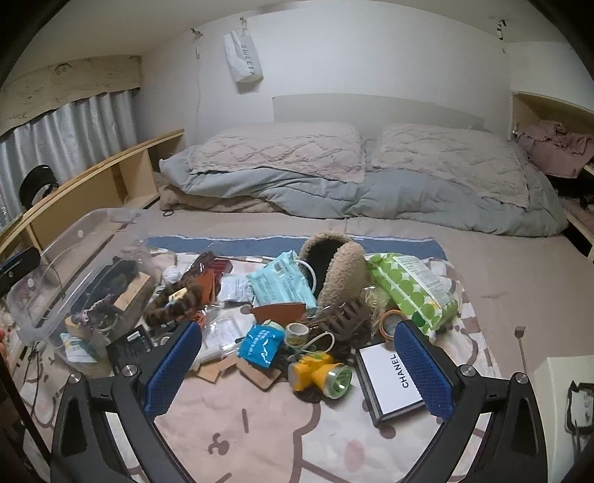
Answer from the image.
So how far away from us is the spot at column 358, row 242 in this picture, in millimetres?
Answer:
584 mm.
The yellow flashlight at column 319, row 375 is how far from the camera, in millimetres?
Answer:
271 mm.
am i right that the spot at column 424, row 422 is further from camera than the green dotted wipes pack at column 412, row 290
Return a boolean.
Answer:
False
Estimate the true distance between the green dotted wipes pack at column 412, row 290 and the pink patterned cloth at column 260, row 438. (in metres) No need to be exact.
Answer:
0.31 m.
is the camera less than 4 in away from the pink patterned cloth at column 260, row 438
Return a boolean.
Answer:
False
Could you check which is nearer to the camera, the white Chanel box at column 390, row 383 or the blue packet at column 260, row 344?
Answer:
The white Chanel box.
